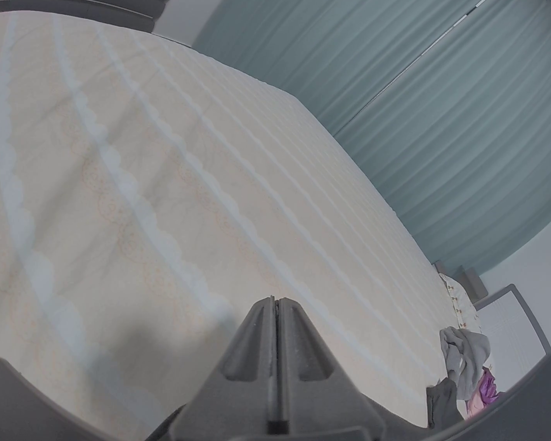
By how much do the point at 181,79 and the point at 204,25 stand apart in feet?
6.50

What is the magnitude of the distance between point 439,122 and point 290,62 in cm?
114.2

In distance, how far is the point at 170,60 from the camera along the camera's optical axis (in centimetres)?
28.0

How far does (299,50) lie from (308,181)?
1420 mm

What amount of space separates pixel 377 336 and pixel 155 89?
1.449 feet

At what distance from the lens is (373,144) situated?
124.0 centimetres

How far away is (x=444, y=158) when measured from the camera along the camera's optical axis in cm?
107.9

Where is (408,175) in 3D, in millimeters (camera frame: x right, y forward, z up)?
(935, 1225, 300)

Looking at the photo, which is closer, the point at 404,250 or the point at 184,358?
the point at 184,358

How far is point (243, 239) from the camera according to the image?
0.598 ft

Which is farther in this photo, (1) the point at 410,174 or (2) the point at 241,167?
(1) the point at 410,174

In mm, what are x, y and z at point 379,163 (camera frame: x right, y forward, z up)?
(730, 1276, 388)

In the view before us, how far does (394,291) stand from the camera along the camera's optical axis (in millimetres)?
367

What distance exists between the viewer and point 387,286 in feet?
1.15

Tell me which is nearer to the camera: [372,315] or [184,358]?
[184,358]

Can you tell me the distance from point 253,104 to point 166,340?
482 mm

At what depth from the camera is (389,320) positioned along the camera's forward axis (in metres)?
0.29

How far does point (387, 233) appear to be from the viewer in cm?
59.9

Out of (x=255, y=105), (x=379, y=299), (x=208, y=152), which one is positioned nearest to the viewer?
(x=208, y=152)

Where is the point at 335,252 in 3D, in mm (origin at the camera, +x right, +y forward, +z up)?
(88, 288, -47)

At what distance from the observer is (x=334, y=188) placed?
0.46m

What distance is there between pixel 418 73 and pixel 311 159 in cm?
125.6

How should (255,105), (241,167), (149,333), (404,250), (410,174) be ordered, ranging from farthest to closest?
(410,174), (404,250), (255,105), (241,167), (149,333)
